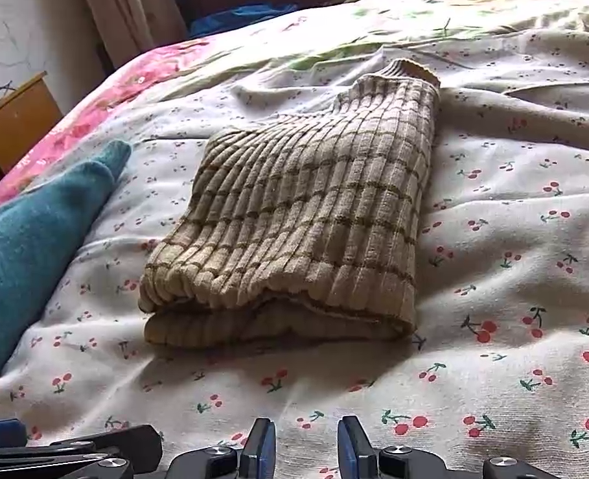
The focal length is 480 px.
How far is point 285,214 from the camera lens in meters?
0.304

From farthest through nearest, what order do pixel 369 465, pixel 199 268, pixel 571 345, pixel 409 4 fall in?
1. pixel 409 4
2. pixel 199 268
3. pixel 571 345
4. pixel 369 465

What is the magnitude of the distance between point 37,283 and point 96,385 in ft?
0.522

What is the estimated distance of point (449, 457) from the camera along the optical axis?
0.512ft

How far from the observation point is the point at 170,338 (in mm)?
291

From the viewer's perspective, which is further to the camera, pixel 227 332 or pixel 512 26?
pixel 512 26

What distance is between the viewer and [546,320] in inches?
8.62

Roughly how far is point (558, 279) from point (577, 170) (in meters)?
0.117

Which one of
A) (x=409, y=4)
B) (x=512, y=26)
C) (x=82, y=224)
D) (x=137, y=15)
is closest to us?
(x=82, y=224)

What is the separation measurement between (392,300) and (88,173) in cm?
36.9

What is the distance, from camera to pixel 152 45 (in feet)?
7.369

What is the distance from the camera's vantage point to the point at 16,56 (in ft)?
6.289

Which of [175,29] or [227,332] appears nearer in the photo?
[227,332]

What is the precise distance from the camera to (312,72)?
25.37 inches

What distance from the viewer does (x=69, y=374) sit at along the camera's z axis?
0.292 meters

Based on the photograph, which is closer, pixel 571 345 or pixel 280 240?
pixel 571 345

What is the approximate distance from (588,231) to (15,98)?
167.2 cm

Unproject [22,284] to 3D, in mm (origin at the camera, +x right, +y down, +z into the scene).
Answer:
(-240, 32, 379)

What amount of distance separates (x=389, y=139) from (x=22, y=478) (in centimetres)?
27.7

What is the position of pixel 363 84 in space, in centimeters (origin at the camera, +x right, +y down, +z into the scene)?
(6.2, -14.3, 42.6)

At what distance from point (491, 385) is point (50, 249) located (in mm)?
392

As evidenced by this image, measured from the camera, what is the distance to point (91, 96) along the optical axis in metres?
1.213

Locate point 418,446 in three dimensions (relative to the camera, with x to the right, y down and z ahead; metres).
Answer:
(0.047, 0.077, 0.167)
